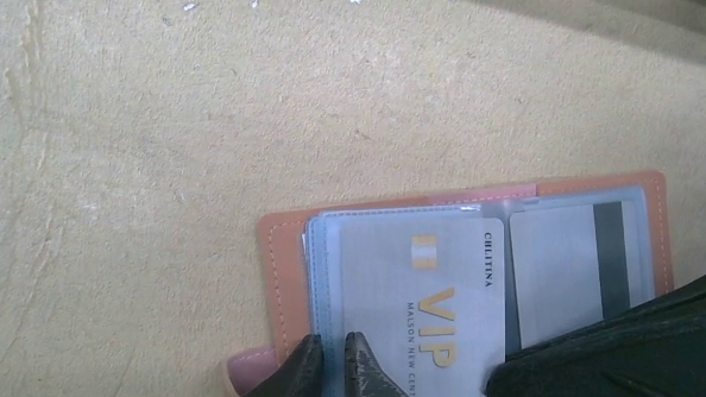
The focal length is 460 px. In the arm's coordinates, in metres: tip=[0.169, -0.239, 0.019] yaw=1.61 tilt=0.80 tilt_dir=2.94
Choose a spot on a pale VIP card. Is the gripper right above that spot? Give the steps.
Pale VIP card: at (426, 287)
Going straight down, the gripper lands at: (327, 337)
Offset right in the picture ≈ 0.033 m
Offset up in the picture ≈ 0.018 m
Picture right, in the arm's axes = (cos(yaw), sin(yaw)) = (cos(1.61), sin(1.61)) = (-0.039, 0.999)
Picture up, in the arm's axes = (-sin(yaw), cos(yaw)) = (-0.999, -0.039)
Move = offset right × picture right + offset up × picture up = 0.033 × (-0.039, 0.999) + 0.018 × (-0.999, -0.039) = (-0.019, 0.032) m
New position = tip + move = (0.169, -0.239) + (-0.019, 0.032) = (0.150, -0.207) m
Length of the move = √((-0.019)² + 0.032²) = 0.037 m
Lined up (within 0.02 m)? 0.037 ≥ 0.02, so no
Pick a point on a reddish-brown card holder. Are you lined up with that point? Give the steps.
Reddish-brown card holder: at (283, 273)
Going straight down, the gripper lands at: (327, 337)
Offset right in the picture ≈ -0.014 m
Offset up in the picture ≈ 0.023 m
Picture right, in the arm's axes = (cos(yaw), sin(yaw)) = (cos(1.61), sin(1.61)) = (-0.039, 0.999)
Picture up, in the arm's axes = (-sin(yaw), cos(yaw)) = (-0.999, -0.039)
Move = offset right × picture right + offset up × picture up = -0.014 × (-0.039, 0.999) + 0.023 × (-0.999, -0.039) = (-0.022, -0.015) m
New position = tip + move = (0.169, -0.239) + (-0.022, -0.015) = (0.147, -0.254) m
Length of the move = √((-0.022)² + (-0.015)²) = 0.027 m
Lined up (within 0.02 m)? 0.027 ≥ 0.02, so no
